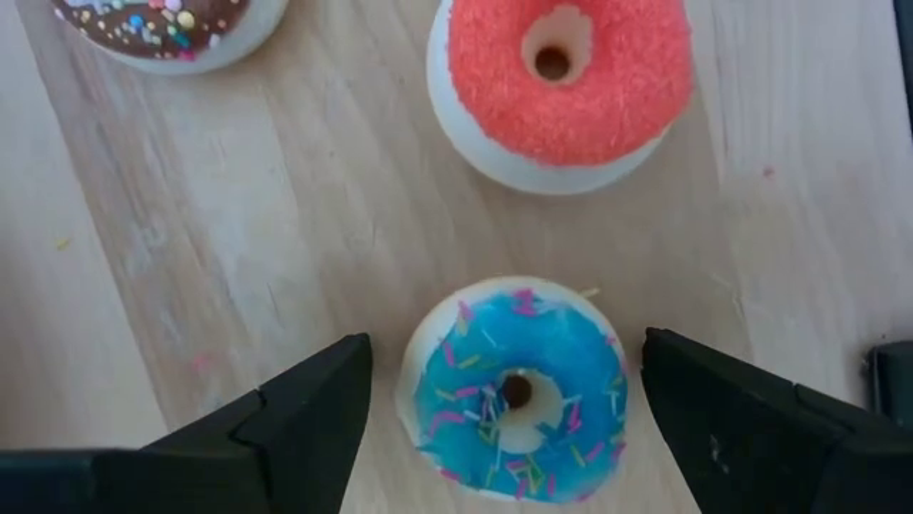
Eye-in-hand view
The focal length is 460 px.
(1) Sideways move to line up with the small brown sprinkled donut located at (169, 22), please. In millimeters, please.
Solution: Left: 63 mm
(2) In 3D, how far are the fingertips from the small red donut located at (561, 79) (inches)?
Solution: Around 2.3 in
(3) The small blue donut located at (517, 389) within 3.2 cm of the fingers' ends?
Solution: Yes
